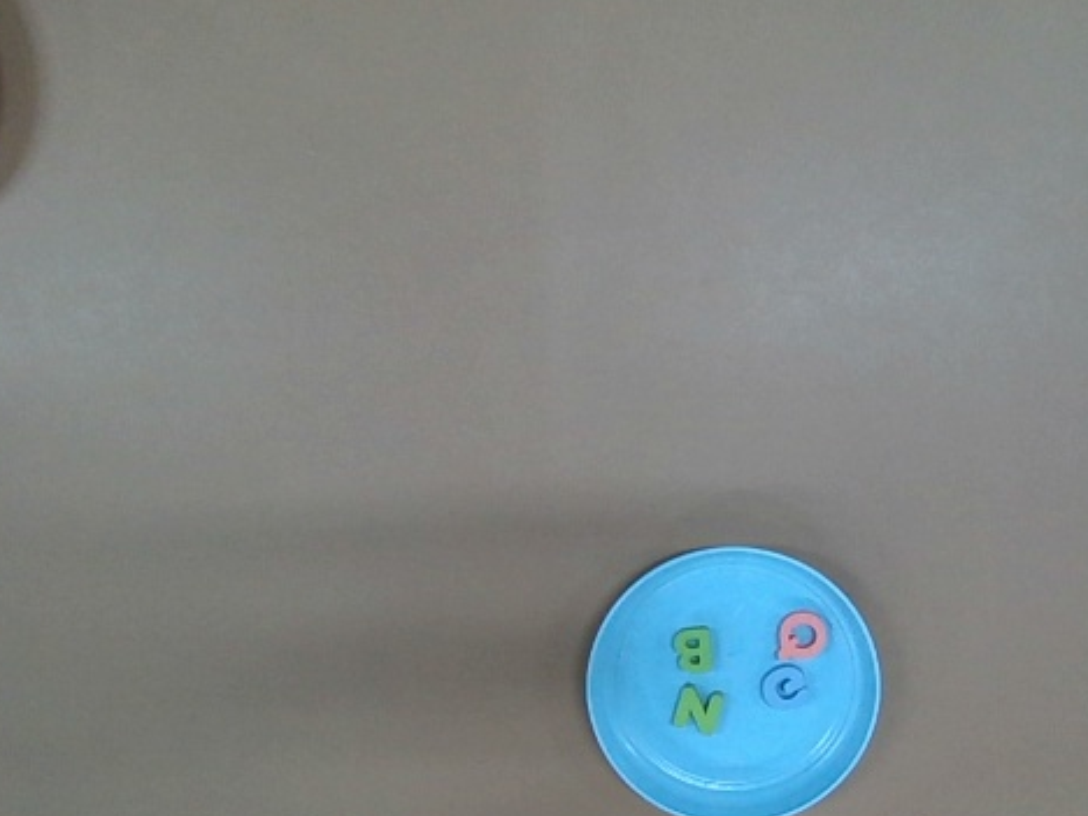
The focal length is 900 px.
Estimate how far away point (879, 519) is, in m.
0.609
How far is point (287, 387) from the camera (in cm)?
60.4
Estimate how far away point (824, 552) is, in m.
0.613
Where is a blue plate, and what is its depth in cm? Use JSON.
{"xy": [649, 756], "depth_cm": 63.3}
